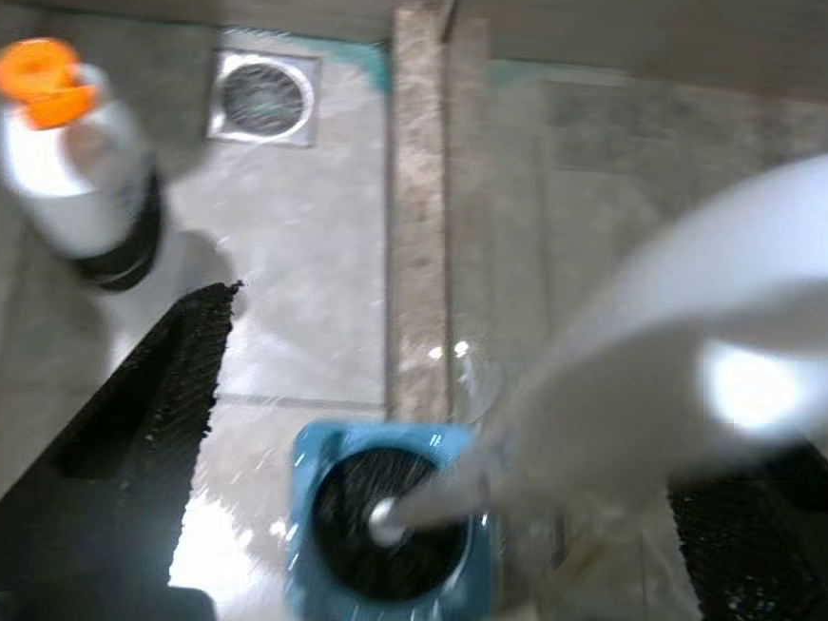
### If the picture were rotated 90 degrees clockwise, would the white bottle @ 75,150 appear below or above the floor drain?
above

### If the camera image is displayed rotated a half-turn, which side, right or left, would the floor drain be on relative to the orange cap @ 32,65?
left

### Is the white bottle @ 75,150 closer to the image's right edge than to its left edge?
no

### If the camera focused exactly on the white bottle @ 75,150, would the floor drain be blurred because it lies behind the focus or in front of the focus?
behind the focus

